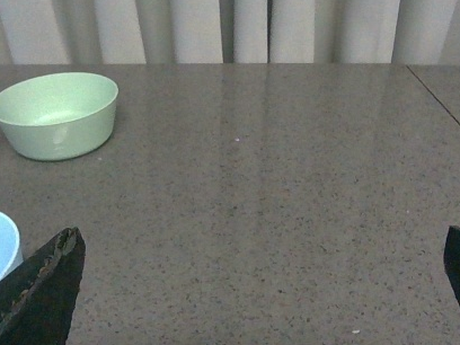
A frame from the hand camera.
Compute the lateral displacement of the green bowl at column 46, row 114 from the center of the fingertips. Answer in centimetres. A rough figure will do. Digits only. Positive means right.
-19

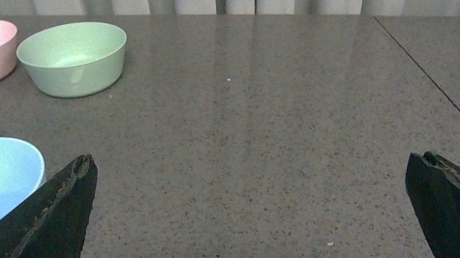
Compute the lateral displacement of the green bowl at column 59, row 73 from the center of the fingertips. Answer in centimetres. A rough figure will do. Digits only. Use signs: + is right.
-16

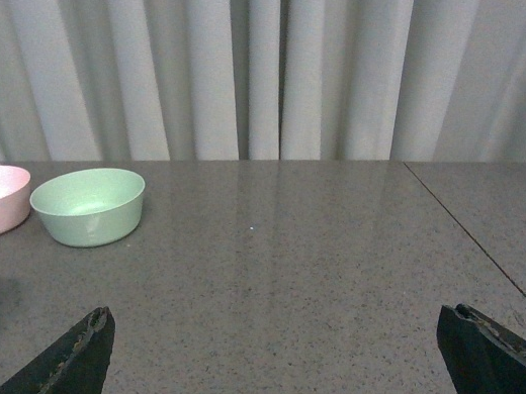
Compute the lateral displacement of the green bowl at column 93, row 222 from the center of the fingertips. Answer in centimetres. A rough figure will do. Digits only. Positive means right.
-14

